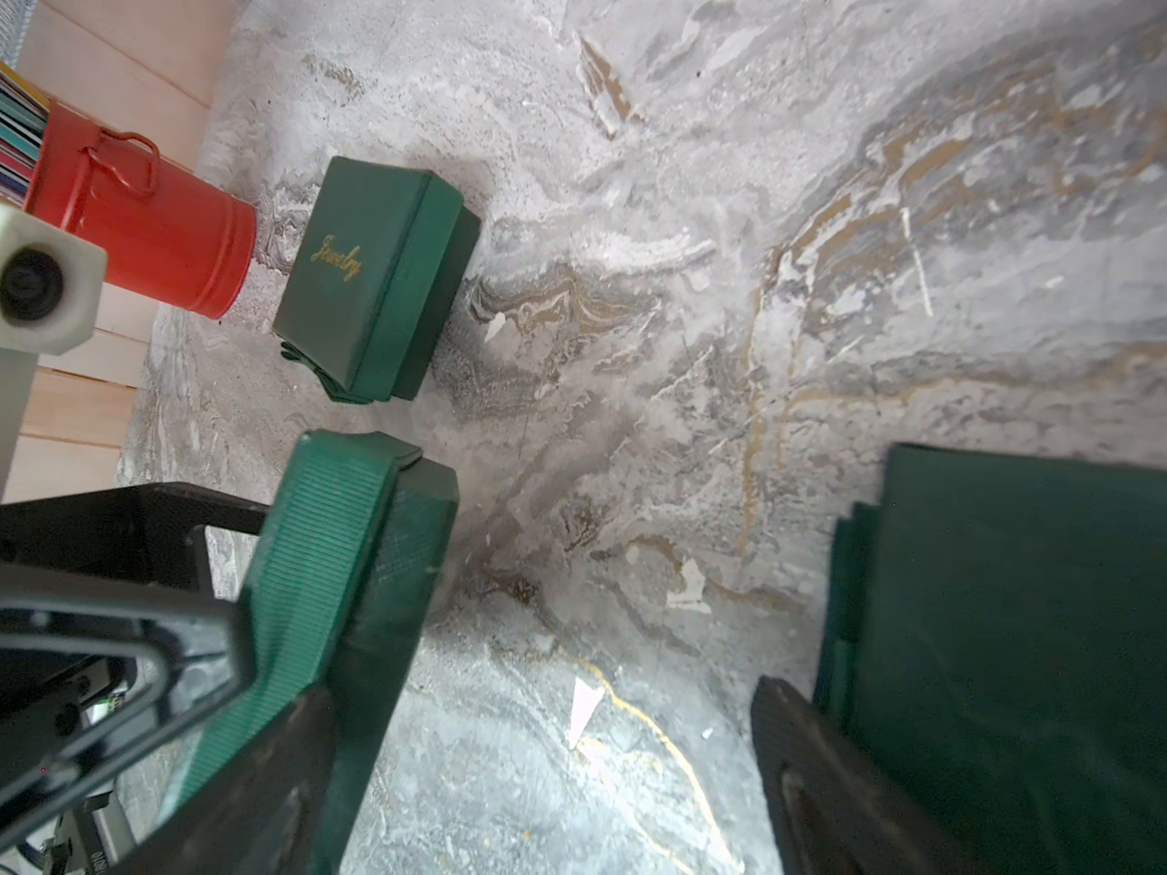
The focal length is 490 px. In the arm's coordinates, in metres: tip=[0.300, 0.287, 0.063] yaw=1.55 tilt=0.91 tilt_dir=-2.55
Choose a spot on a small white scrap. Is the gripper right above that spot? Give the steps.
Small white scrap: at (586, 694)
Spot straight below the gripper: (666, 666)
Error right in the image: about -0.026 m
Error up in the image: about -0.011 m
Image right, in the arm's axes = (cos(yaw), sin(yaw)) = (cos(1.55), sin(1.55)) = (0.021, 1.000)
Image up, in the arm's axes = (-sin(yaw), cos(yaw)) = (-1.000, 0.021)
Move = error right * image right + error up * image up = -0.026 * (0.021, 1.000) + (-0.011) * (-1.000, 0.021) = (0.010, -0.026) m
New position = tip + move = (0.300, 0.287) + (0.010, -0.026) = (0.310, 0.261) m
Distance to move = sqrt(0.010^2 + (-0.026)^2) = 0.028 m
Lined up (within 0.02 m)? 0.028 >= 0.02, so no
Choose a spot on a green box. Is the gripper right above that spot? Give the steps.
Green box: at (392, 226)
Spot straight below the gripper: (666, 666)
Error right in the image: about -0.088 m
Error up in the image: about 0.143 m
Image right, in the arm's axes = (cos(yaw), sin(yaw)) = (cos(1.55), sin(1.55)) = (0.021, 1.000)
Image up, in the arm's axes = (-sin(yaw), cos(yaw)) = (-1.000, 0.021)
Move = error right * image right + error up * image up = -0.088 * (0.021, 1.000) + 0.143 * (-1.000, 0.021) = (-0.145, -0.085) m
New position = tip + move = (0.300, 0.287) + (-0.145, -0.085) = (0.155, 0.202) m
Distance to move = sqrt((-0.145)^2 + (-0.085)^2) = 0.168 m
Lined up (within 0.02 m)? 0.168 >= 0.02, so no
